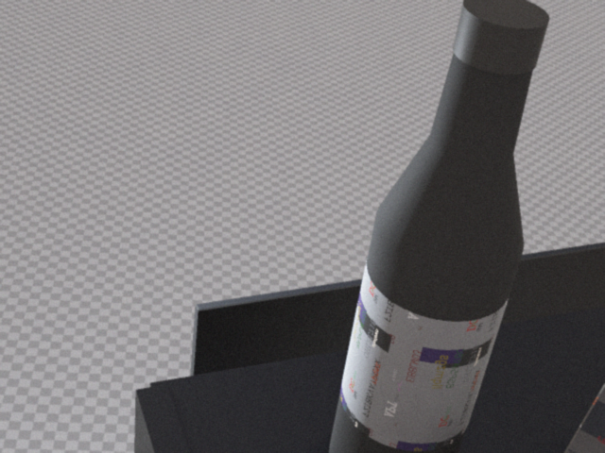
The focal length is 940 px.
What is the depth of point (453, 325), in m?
0.367
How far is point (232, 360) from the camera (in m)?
0.791
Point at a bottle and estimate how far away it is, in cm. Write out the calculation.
Position in the image: (444, 249)
Opposite edges: (376, 216), (524, 246)
Size in the image = √((524 - 376)² + (246 - 216)²) = 151 px
True size ≈ 5.8 cm
Distance from the camera = focal length × true size / size in the image = 940 × 5.8 / 151 = 36.1 cm
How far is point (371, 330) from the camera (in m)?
0.387
